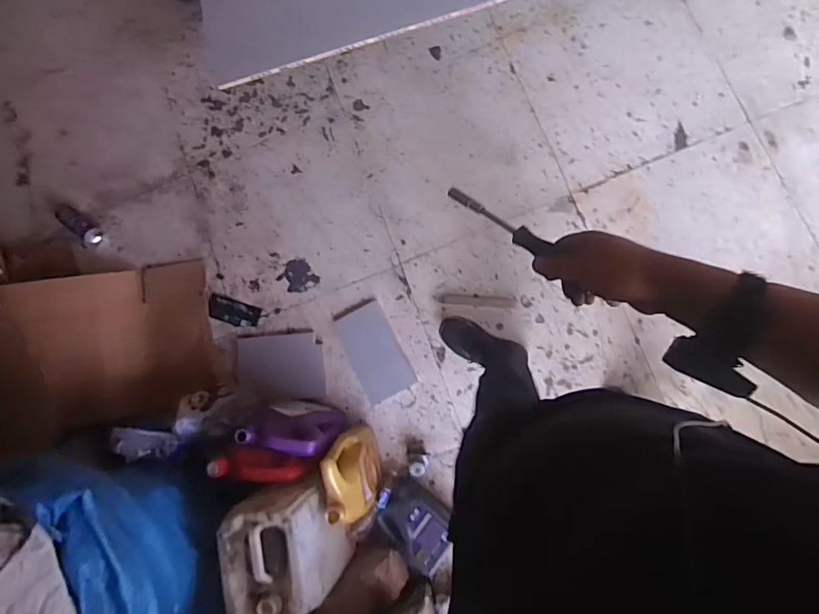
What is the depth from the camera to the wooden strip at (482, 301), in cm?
149.3
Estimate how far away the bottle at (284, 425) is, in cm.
135.1
